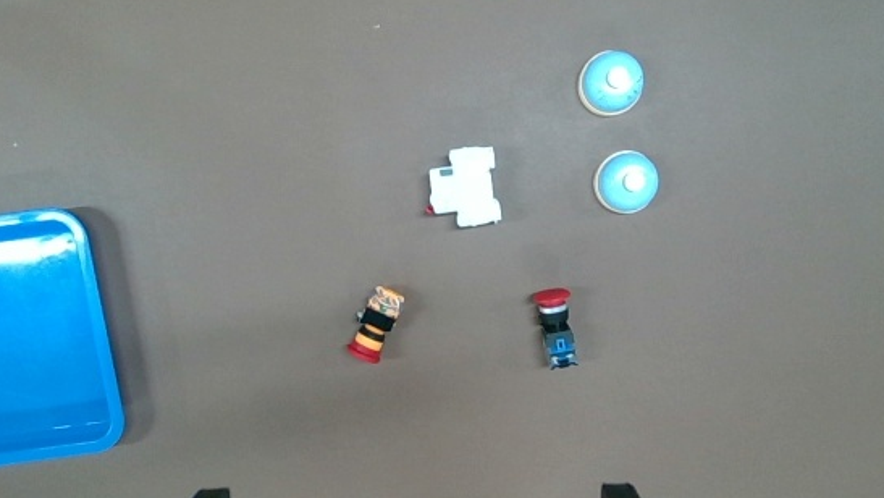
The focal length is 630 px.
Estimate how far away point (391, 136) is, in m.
0.653
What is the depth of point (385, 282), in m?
0.671
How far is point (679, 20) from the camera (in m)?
0.636
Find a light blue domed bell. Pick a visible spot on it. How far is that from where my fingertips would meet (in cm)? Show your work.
Where the fingertips would meet: pixel (418, 497), depth ≈ 16.4 cm
Light blue domed bell: pixel (611, 76), depth ≈ 60.8 cm
Forward = object depth − fingertip depth = 60.8 − 16.4 = 44.4 cm
Right of the fingertips ≈ 15.9 cm
Down from the fingertips ≈ -24.7 cm
Distance = √(forward² + right² + down²) = √(44.4² + 15.9² + (-24.7)²) = 53.2 cm
